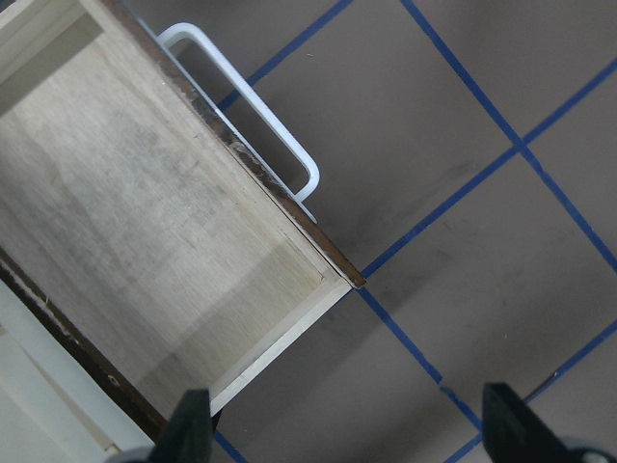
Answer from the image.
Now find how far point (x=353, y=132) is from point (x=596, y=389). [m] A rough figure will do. 0.41 metres
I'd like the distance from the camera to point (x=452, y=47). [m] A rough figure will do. 0.48 metres
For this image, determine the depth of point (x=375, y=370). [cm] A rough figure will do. 52 centimetres
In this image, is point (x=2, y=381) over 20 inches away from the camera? No
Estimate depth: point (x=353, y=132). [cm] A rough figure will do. 49 centimetres
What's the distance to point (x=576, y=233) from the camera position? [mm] 503 millimetres
